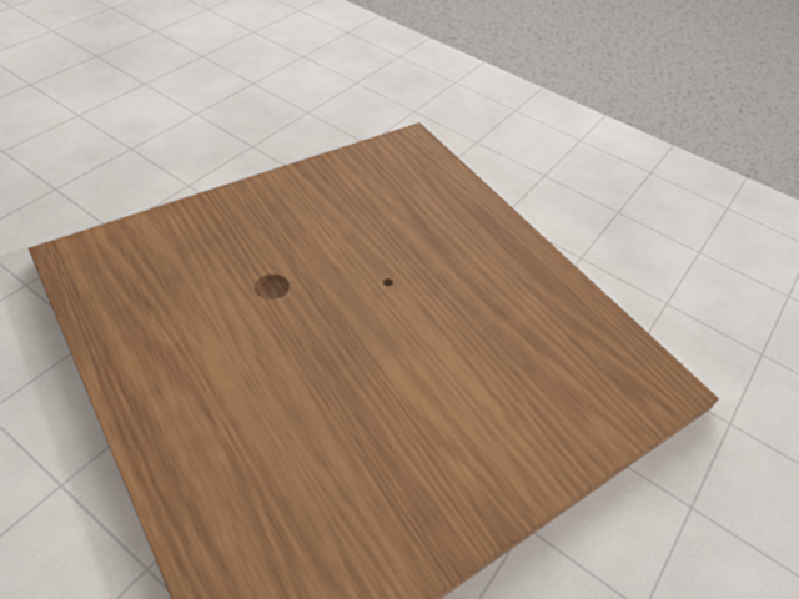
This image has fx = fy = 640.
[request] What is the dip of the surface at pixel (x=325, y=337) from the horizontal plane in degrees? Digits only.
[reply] 0
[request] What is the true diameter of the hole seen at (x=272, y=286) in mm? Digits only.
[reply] 15
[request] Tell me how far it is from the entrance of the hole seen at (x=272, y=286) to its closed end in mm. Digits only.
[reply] 4
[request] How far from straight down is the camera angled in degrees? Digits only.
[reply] 41
